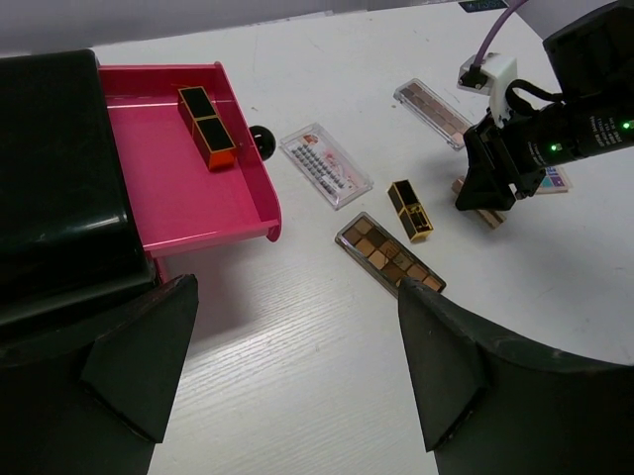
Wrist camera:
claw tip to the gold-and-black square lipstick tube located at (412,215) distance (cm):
34
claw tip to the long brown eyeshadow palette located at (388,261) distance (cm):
31
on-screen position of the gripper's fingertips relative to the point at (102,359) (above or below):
above
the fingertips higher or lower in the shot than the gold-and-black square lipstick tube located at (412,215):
lower
